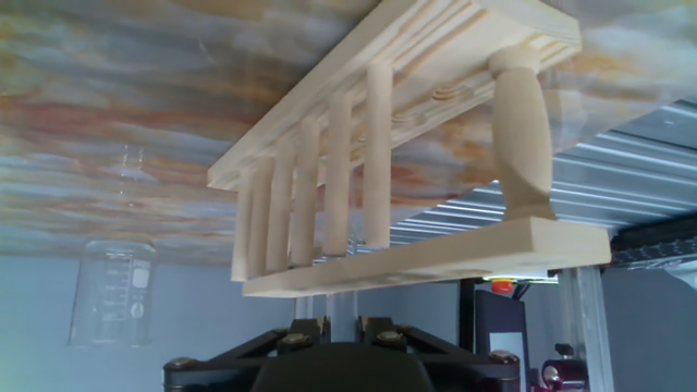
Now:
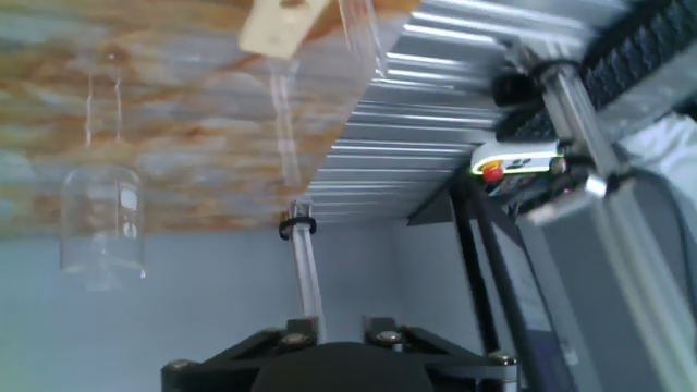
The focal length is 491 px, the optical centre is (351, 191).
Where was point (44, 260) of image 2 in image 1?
[64, 264]
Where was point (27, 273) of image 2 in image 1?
[48, 275]
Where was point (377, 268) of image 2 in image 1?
[378, 305]
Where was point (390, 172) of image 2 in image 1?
hidden
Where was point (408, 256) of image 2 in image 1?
[412, 296]
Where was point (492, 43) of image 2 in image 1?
hidden
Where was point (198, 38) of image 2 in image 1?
[219, 203]
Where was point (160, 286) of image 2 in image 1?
[168, 300]
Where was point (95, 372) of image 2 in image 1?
[97, 375]
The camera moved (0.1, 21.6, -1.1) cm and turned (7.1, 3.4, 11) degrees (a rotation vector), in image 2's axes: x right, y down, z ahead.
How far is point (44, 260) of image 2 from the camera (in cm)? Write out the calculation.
In image 1: (64, 264)
Lens distortion: small
Without the rotation = (64, 264) rotated by (-7.1, -3.4, -11) degrees = (40, 392)
Parallax in y = 392 − 260 = 132 px
Pixels from centre = 392 − 191 = 201 px
Depth = (focal length × move down − pixels from centre × move ahead) / parallax = (491 × 21.6 − 201 × (-1.1)) / 132 = (10605.6 − (-221.1)) / 132 = 10826.7 / 132 = 82.0 cm
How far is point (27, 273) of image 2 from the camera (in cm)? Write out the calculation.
In image 1: (48, 275)
Lens distortion: small
Without the rotation = (48, 275) rotated by (-7.1, -3.4, -11) degrees = (23, 408)
Parallax in y = 408 − 273 = 135 px
Pixels from centre = 408 − 191 = 217 px
Depth = (focal length × move down − pixels from centre × move ahead) / parallax = (491 × 21.6 − 217 × (-1.1)) / 135 = (10605.6 − (-238.7)) / 135 = 10844.3 / 135 = 80.3 cm
